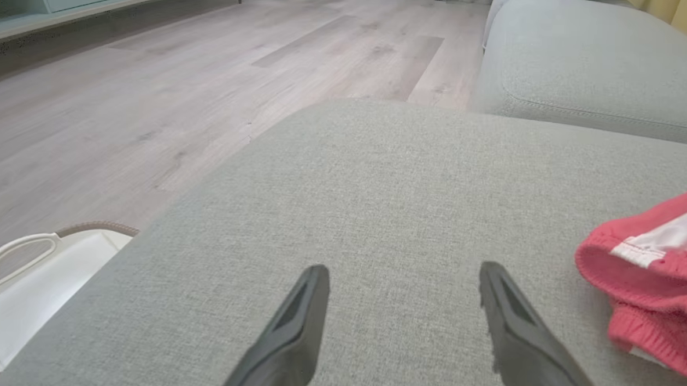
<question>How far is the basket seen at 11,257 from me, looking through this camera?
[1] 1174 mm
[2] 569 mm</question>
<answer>[2]</answer>
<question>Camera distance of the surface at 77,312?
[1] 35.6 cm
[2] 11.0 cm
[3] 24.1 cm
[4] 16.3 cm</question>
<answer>[3]</answer>
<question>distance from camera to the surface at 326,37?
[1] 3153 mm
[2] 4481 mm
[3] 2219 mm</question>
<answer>[3]</answer>
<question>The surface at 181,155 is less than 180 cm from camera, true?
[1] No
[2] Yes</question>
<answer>[2]</answer>
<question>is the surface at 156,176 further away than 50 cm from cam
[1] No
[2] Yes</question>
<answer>[2]</answer>
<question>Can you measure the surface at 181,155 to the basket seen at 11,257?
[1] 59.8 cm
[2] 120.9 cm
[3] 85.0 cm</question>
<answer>[1]</answer>
